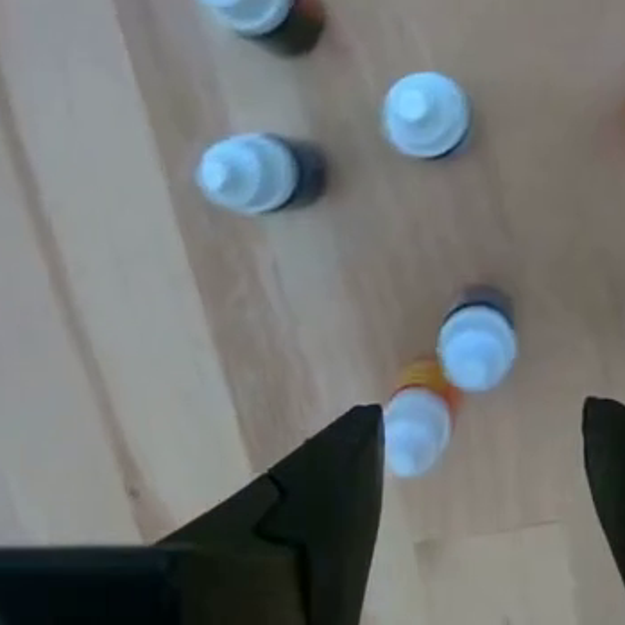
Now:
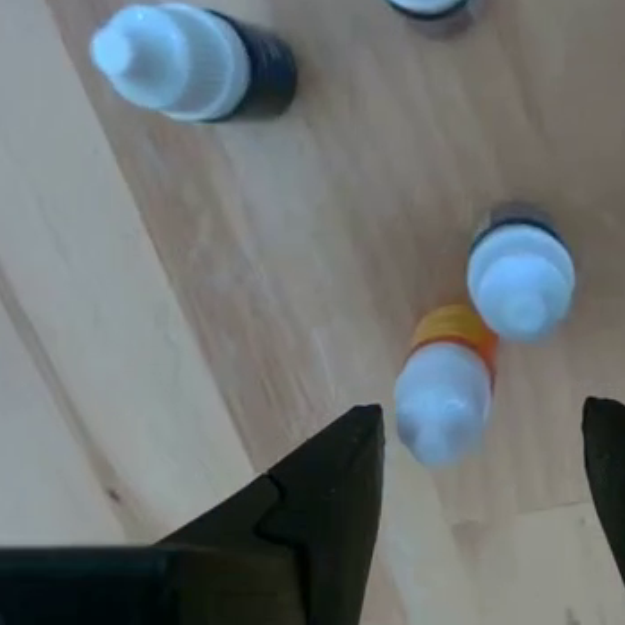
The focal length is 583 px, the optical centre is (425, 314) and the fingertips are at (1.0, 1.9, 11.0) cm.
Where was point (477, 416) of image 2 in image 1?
[435, 444]
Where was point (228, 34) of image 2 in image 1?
[287, 157]
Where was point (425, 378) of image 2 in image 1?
[402, 414]
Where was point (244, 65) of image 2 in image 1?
[295, 176]
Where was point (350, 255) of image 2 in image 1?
[352, 313]
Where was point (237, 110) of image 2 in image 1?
[283, 205]
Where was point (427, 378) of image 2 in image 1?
[404, 415]
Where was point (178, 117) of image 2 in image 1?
[243, 211]
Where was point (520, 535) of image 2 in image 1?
[469, 555]
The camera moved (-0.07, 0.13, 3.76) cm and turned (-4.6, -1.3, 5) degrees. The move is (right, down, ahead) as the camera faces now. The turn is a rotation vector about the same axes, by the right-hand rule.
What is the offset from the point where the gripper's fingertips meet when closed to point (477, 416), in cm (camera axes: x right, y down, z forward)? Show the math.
Same point in image 1: (435, 444)
Lens distortion: small
Corrected for the turn = (435, 444) rotated by (4.6, 1.3, -5) degrees = (457, 394)
Shift in y = 394 − 416 = -22 px
Pixels from centre = 394 − 314 = 80 px
Depth = (focal length × move down − pixels from centre × move ahead) ÷ shift = (583 × 0.13 − 80 × 3.76) ÷ (-22) = (75.79 − 300.8) ÷ (-22) = -225.01 ÷ (-22) = 10.2 cm
Right of the camera = (x − centre x) × depth ÷ focal length = (477 − 425) × 10.2 ÷ 583 = 0.9 cm
Down from the camera = (y − centre y) × depth ÷ focal length = (416 − 314) × 10.2 ÷ 583 = 1.8 cm
Offset = (right, down, depth) − fingertips = (0.9, 1.8, 10.2) − (1.0, 1.9, 11.0) = (-0.1, -0.1, -0.8) cm
Between the fingers? yes
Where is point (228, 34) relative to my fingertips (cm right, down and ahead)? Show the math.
Same point in image 1: (287, 157)
Lens distortion: small
Corrected for the turn = (287, 157) rotated by (4.6, 1.3, -5) degrees = (282, 119)
Shift in y = 119 − 34 = 85 px
Pixels from centre = 119 − 314 = -195 px
Depth = (focal length × move down − pixels from centre × move ahead) ÷ shift = (583 × 0.13 − (-195) × 3.76) ÷ 85 = (75.79 − (-733.2)) ÷ 85 = 808.99 ÷ 85 = 9.5 cm
Right of the camera = (x − centre x) × depth ÷ focal length = (228 − 425) × 9.5 ÷ 583 = -3.2 cm
Down from the camera = (y − centre y) × depth ÷ focal length = (34 − 314) × 9.5 ÷ 583 = -4.6 cm
Offset = (right, down, depth) − fingertips = (-3.2, -4.6, 9.5) − (1.0, 1.9, 11.0) = (-4.2, -6.5, -1.5) cm
Between the fingers? no
